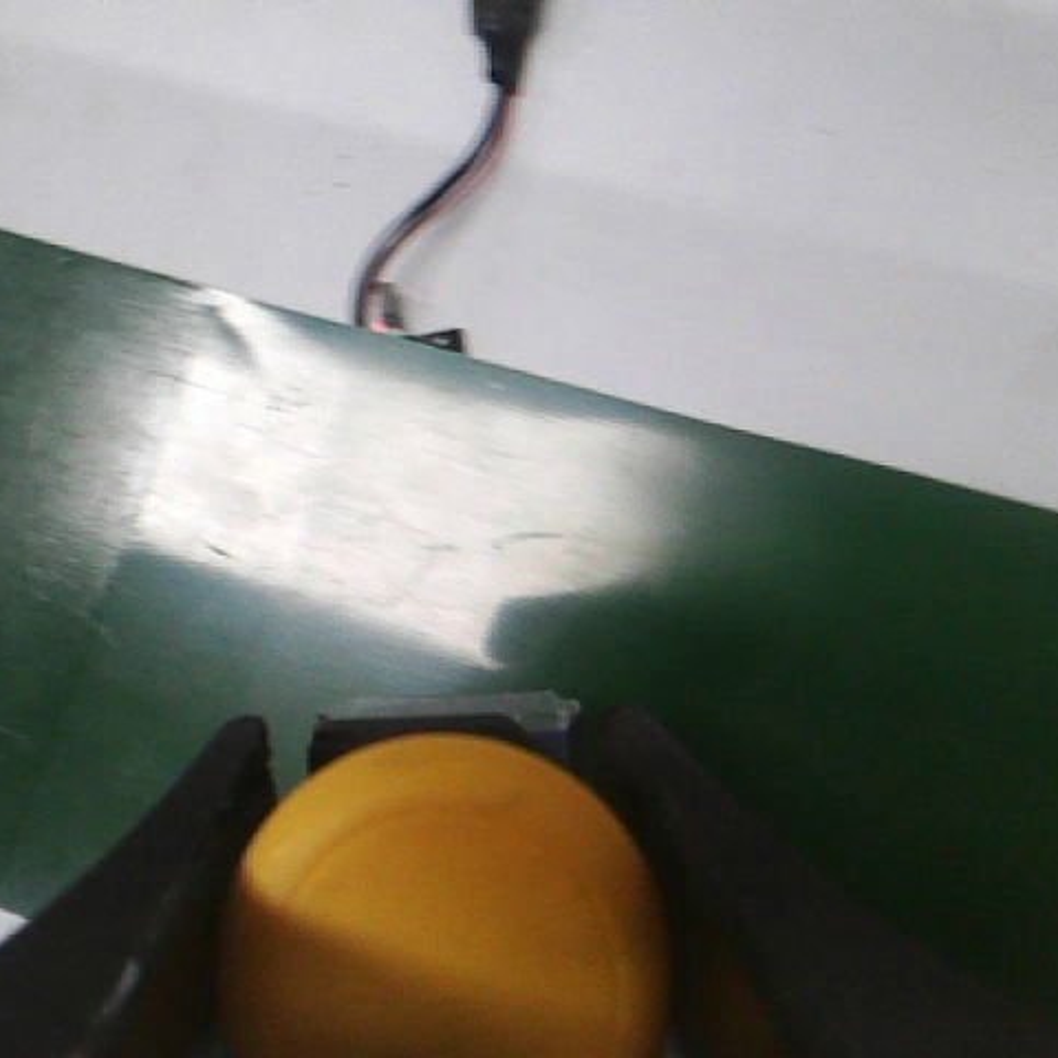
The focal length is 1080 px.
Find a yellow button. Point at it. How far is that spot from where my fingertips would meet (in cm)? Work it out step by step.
Where the fingertips would meet: at (460, 801), depth ≈ 11.7 cm
Yellow button: at (446, 902), depth ≈ 8.3 cm
Forward = object depth - fingertip depth = 8.3 - 11.7 = -3.4 cm
Right of the fingertips ≈ -0.2 cm
Down from the fingertips ≈ -0.2 cm
Distance = sqrt(forward^2 + right^2 + down^2) = sqrt((-3.4)^2 + (-0.2)^2 + (-0.2)^2) = 3.4 cm
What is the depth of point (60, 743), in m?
0.244
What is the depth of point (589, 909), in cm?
8.5
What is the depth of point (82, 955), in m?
0.071
